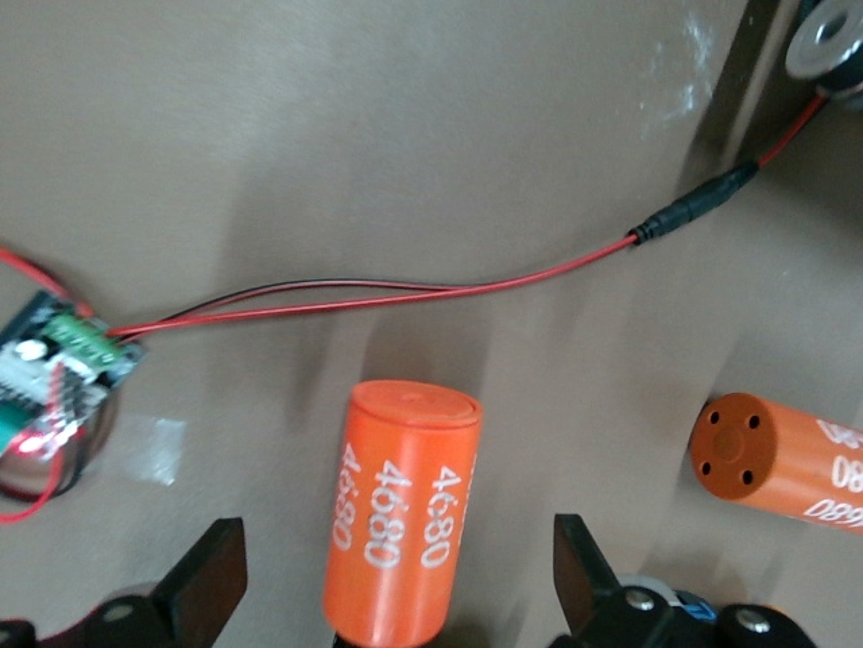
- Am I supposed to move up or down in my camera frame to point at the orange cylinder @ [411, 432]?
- Up
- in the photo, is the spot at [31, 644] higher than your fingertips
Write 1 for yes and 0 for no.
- 0
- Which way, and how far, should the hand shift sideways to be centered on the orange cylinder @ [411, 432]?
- 0.3 cm right
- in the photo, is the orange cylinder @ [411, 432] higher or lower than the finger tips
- Higher
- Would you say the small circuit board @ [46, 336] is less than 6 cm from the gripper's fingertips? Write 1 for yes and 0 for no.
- 0
